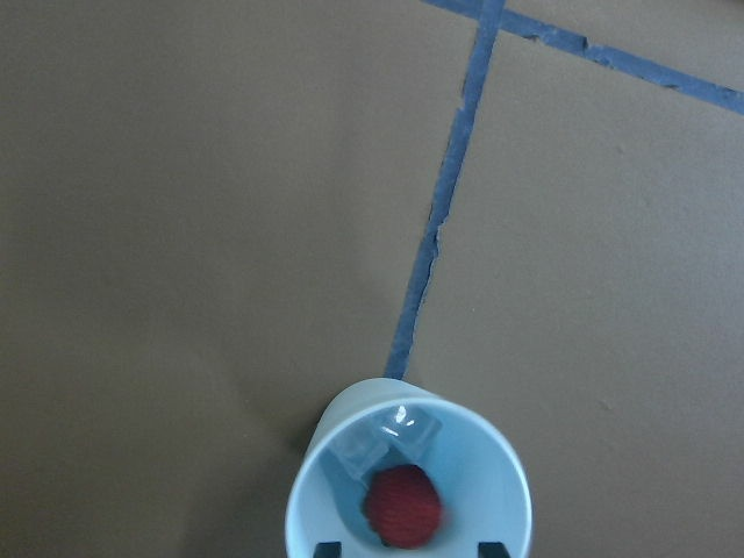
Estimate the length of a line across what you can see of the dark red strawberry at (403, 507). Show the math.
Physical span ~ 3.0 cm
Endpoints: (372, 526), (435, 490)
Apparent span = sqrt((435 - 372)**2 + (526 - 490)**2) = 73 px
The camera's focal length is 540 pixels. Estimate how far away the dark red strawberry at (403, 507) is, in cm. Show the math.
Depth = focal length * physical span / apparent span = 540 * 3.0 / 73 = 22.2 cm
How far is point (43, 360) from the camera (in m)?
0.23
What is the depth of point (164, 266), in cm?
23.3
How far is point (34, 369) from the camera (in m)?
0.23
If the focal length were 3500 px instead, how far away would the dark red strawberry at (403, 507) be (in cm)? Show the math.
Depth = focal length * physical span / apparent span = 3500 * 3.0 / 73 = 143.8 cm
